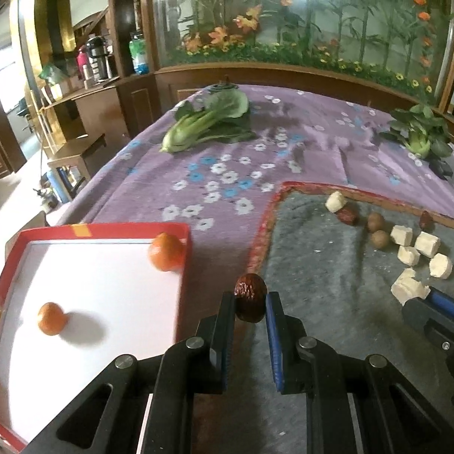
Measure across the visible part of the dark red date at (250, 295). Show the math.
True size ≈ 2.8 cm
Endpoints: (250, 273), (250, 322)
Size in the image = 322 - 273 = 49 px
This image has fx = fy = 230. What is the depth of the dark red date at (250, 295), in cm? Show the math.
Distance from the camera = focal length * true size / size in the image = 230 * 2.8 / 49 = 13.1 cm
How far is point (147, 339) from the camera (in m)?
0.168
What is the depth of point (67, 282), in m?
0.192
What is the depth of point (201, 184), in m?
0.305
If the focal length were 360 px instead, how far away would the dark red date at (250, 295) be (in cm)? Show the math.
Distance from the camera = focal length * true size / size in the image = 360 * 2.8 / 49 = 20.6 cm
